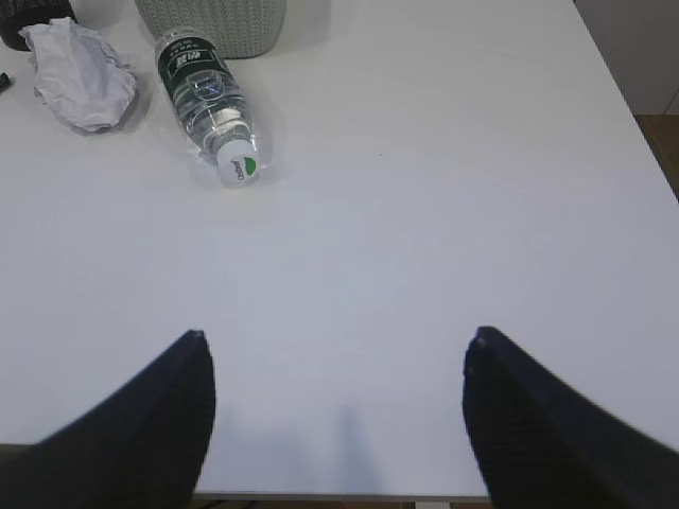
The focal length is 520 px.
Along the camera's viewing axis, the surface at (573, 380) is 33.8 cm out.
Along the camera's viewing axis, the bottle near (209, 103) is 42.9 cm out.
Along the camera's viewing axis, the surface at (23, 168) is 45.2 cm out.
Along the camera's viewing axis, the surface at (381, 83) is 52.9 cm out.
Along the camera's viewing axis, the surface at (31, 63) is 54.6 cm out.
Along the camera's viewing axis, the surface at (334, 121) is 49.3 cm out.
